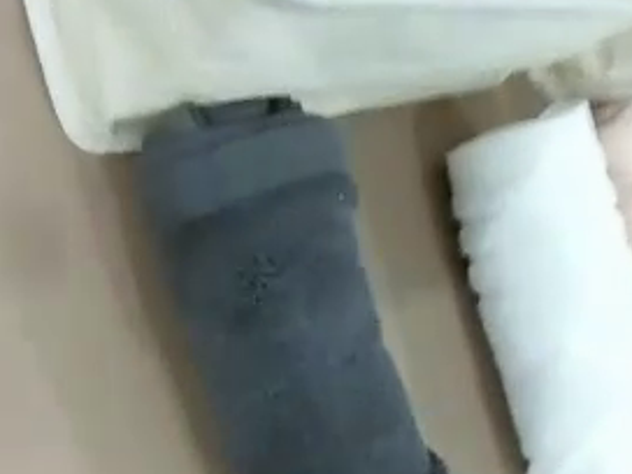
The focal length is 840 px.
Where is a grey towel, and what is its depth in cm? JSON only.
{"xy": [296, 356], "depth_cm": 29.7}
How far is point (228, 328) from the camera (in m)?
0.296
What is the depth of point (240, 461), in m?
0.311
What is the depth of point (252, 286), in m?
0.291
